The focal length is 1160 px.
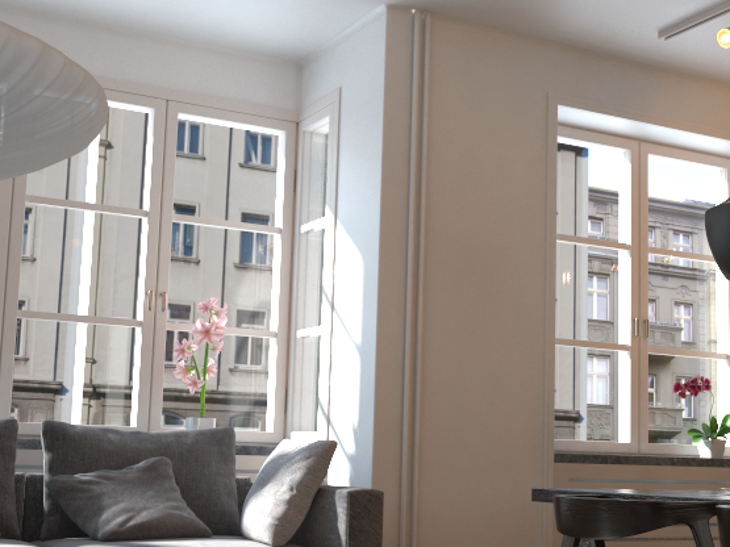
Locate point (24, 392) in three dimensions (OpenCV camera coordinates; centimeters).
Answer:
(-1626, 571, 5616)

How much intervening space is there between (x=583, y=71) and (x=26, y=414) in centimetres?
5364

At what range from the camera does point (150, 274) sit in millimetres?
5592

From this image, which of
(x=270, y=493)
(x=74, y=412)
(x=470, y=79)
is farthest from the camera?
(x=74, y=412)

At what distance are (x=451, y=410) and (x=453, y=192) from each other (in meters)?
0.99

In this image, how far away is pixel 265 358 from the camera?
55.1 metres

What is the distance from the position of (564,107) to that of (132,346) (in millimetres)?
50752

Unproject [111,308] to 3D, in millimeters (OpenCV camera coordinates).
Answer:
(-11886, 1651, 55051)

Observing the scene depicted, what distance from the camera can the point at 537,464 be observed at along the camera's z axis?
5326 millimetres

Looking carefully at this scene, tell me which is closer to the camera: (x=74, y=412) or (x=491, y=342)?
(x=491, y=342)

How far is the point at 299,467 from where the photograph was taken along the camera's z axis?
4439 mm

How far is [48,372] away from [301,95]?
173 feet

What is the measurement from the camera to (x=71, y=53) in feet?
18.3

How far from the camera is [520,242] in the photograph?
5437 millimetres

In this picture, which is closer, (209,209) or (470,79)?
(470,79)

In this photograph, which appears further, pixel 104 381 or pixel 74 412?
pixel 104 381

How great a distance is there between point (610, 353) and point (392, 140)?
55.5 metres

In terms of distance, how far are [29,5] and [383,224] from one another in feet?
6.38

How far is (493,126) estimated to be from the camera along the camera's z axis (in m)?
5.45

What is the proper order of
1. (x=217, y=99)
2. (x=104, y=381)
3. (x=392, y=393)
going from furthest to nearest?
(x=104, y=381) > (x=217, y=99) > (x=392, y=393)

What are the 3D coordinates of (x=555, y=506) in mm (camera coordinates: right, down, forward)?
(571, 699, 3448)

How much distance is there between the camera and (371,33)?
5.38 m

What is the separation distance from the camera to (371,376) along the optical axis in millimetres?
5035
